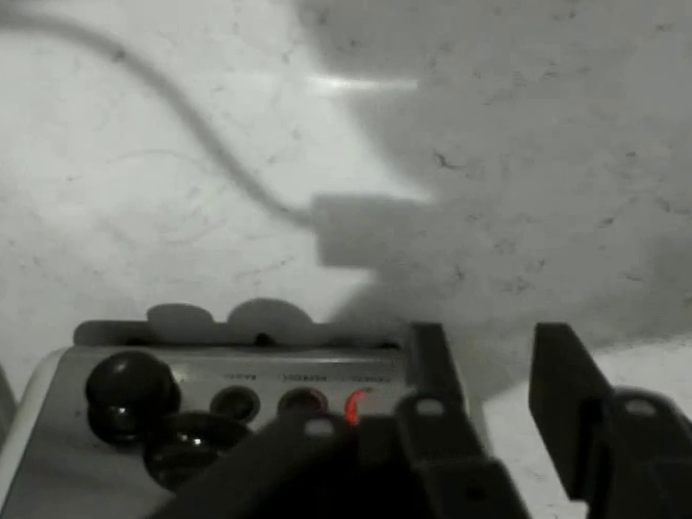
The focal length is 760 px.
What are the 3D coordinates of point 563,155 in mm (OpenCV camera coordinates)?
(66, -32, 234)

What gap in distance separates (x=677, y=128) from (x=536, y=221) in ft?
0.17

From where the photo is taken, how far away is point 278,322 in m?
0.29

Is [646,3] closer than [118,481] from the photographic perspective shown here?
Yes

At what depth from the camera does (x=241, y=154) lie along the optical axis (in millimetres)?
239

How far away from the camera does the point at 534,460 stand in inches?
13.66

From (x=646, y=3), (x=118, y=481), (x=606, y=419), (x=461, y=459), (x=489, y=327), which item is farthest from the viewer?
(x=489, y=327)

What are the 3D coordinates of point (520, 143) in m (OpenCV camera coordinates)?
(0.053, -0.035, 0.232)

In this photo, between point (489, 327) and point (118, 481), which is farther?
point (489, 327)

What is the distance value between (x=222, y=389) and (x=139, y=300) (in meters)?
0.06

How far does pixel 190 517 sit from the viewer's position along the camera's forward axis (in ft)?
0.32

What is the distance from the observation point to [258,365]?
0.857 ft

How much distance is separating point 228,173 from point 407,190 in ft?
0.19

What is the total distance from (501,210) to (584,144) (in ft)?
0.11

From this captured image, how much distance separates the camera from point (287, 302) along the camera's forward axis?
284 mm

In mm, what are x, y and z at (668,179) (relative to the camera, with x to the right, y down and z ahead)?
(100, -25, 239)

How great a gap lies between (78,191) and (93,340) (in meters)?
0.08

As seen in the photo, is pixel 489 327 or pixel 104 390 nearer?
pixel 104 390

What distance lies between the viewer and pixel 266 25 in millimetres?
210

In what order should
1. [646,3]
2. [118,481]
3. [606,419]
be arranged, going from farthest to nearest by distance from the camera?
[118,481] → [646,3] → [606,419]

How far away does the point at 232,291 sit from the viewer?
0.925 ft

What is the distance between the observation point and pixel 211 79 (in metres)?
0.22

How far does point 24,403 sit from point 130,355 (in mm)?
41
